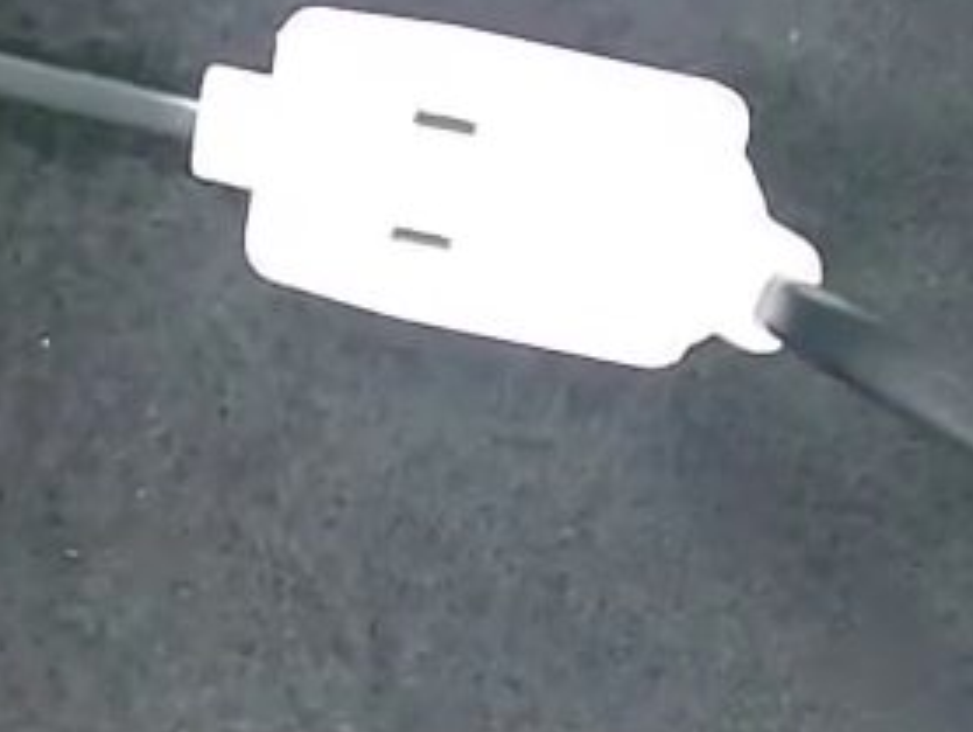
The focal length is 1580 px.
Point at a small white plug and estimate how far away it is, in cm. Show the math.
Position in the image: (509, 190)
Opposite edges: (481, 335), (539, 47)
Apparent span = sqrt((539 - 481)^2 + (335 - 47)^2) = 294 px
Physical span ≈ 3.0 cm
Distance = focal length * physical span / apparent span = 1580 * 3.0 / 294 = 16.1 cm
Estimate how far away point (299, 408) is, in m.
0.191
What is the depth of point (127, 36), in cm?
17.5
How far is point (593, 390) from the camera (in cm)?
18.9
